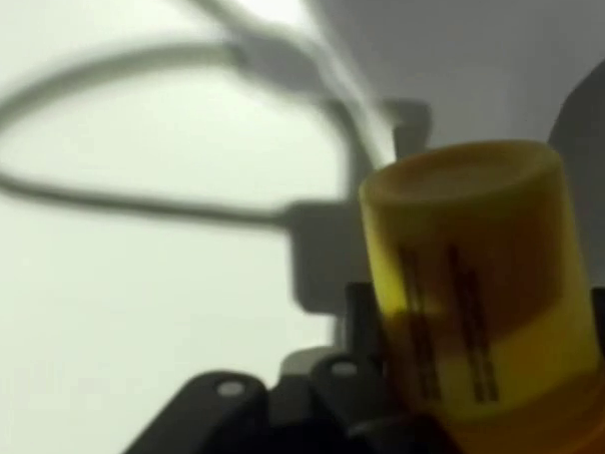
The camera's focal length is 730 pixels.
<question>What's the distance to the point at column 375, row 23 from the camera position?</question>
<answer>roughly 16.7 cm</answer>
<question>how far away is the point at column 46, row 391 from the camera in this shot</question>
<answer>roughly 22.0 cm</answer>
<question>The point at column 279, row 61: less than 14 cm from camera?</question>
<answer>no</answer>
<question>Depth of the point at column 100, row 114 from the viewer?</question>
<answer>roughly 18.3 cm</answer>
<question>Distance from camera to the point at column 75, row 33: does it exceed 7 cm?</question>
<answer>yes</answer>
